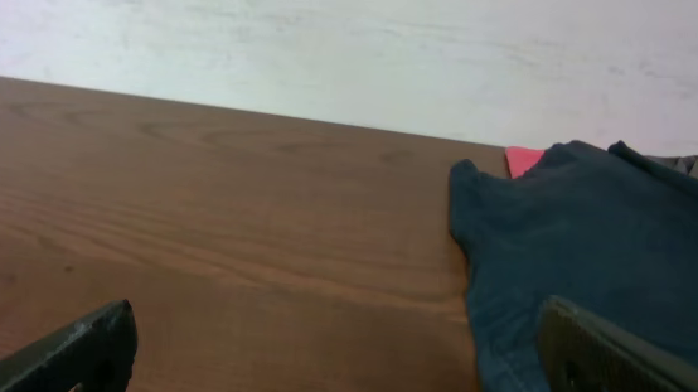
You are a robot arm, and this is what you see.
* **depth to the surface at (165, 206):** 398 millimeters.
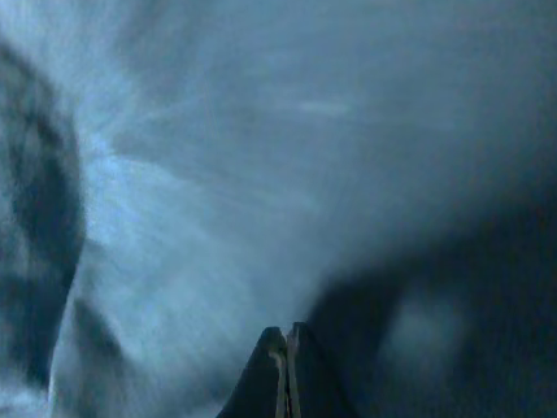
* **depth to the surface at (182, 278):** 154 millimeters.
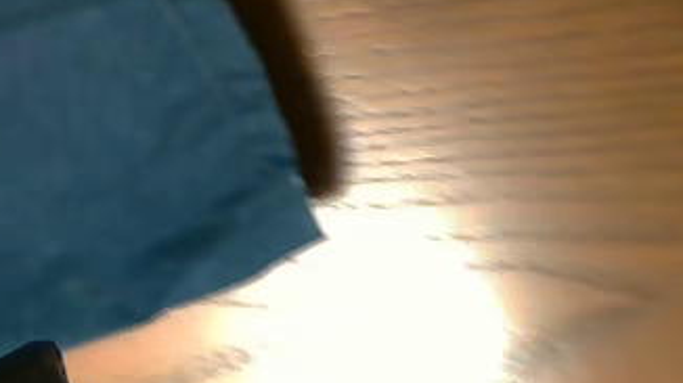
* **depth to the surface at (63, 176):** 205 millimeters.
